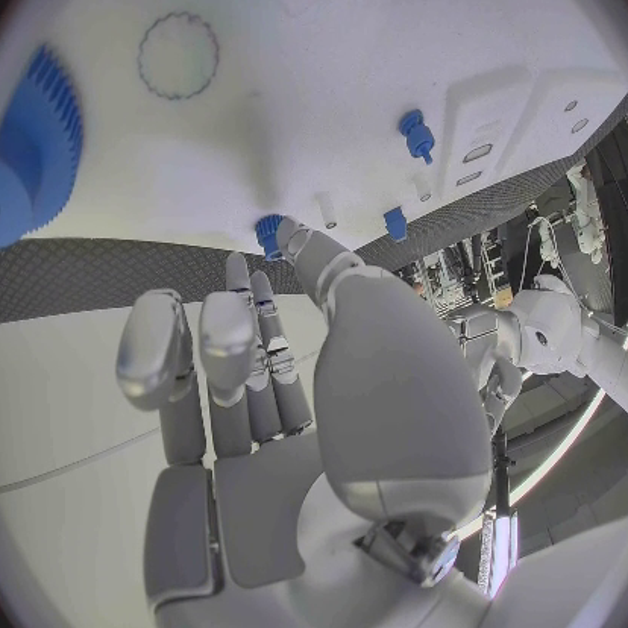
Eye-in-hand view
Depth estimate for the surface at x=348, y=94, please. around 0.061 meters
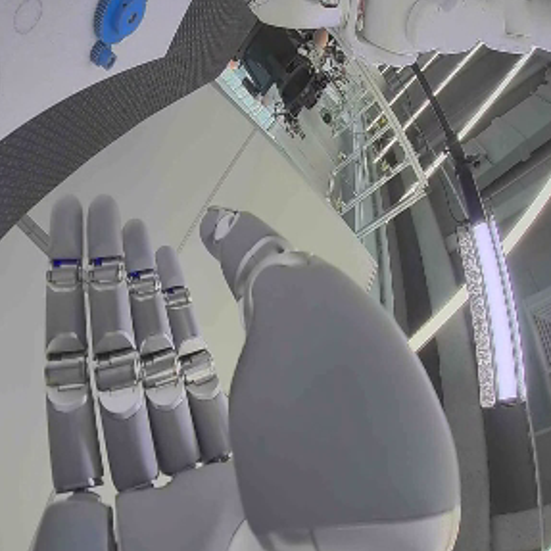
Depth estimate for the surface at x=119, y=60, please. around 0.233 meters
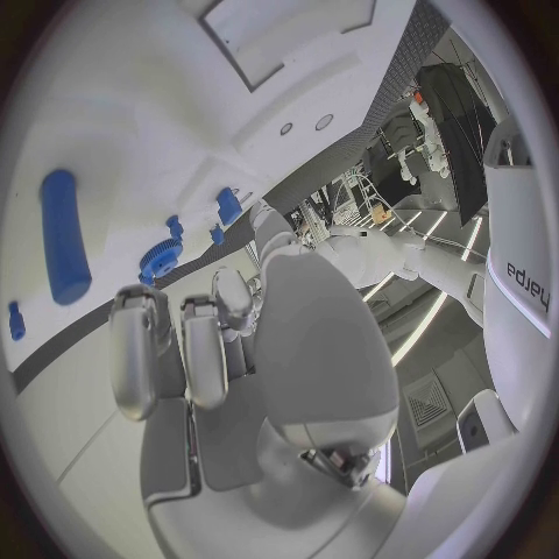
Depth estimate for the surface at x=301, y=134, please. around 0.133 meters
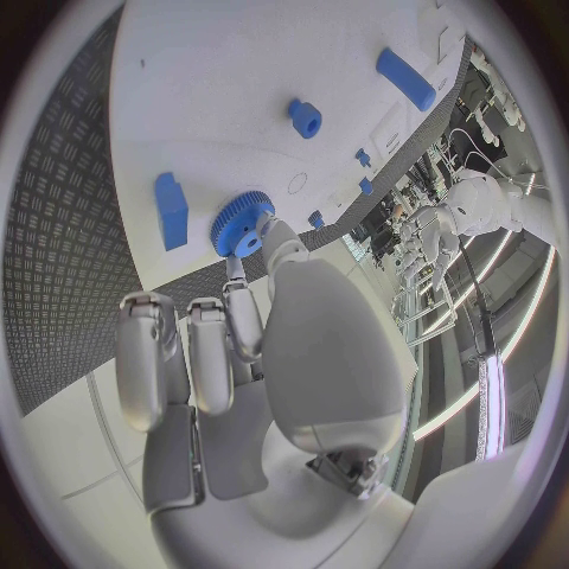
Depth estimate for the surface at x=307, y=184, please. around 0.157 meters
